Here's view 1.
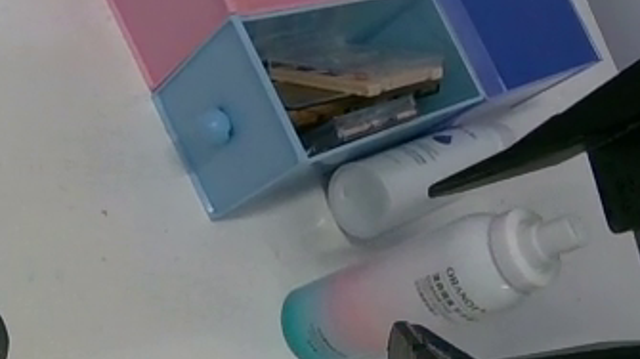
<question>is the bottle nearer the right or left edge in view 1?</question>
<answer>right</answer>
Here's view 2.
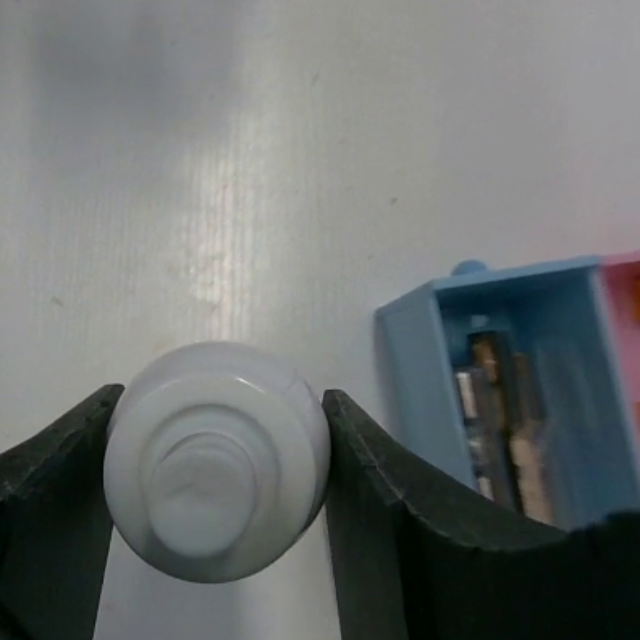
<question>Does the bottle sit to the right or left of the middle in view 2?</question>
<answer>left</answer>
